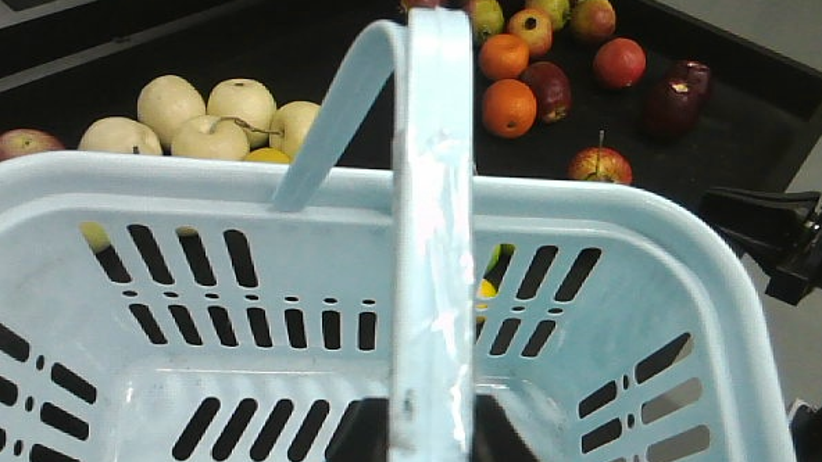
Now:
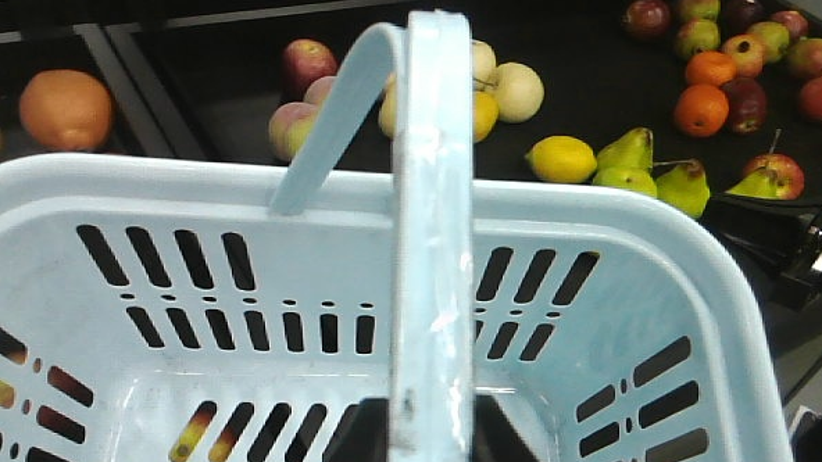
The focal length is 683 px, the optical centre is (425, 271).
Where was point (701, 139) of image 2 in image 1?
[516, 140]
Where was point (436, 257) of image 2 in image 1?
moved
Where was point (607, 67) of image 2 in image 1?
hidden
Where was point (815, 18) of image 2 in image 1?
out of view
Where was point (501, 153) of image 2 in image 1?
hidden
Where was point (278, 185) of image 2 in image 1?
moved
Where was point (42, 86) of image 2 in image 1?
out of view
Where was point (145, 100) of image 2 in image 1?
out of view
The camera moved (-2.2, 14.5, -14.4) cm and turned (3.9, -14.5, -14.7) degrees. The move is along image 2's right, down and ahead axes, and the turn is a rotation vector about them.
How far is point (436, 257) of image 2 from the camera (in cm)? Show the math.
Same point in image 1: it moved, so can't triangulate
Depth ≈ 11.3 cm
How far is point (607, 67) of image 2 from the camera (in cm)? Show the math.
Same point in image 1: hidden, so can't triangulate
Depth ≈ 116.5 cm
